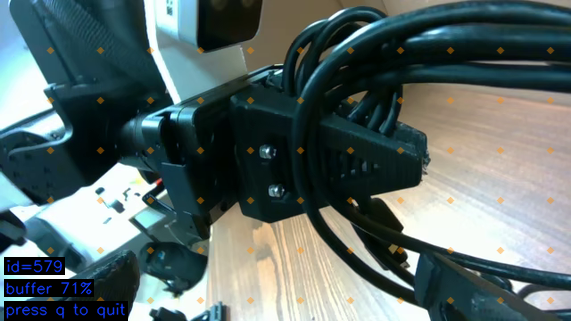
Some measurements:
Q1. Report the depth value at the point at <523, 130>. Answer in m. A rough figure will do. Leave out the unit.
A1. 0.52

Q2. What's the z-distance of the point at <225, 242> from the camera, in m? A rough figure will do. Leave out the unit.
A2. 0.79

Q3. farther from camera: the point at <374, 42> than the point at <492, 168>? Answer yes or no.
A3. No.

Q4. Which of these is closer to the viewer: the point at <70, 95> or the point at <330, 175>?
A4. point at <330, 175>

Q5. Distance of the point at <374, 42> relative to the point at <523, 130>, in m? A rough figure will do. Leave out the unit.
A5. 0.59

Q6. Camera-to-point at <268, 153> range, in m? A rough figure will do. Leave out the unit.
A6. 0.12

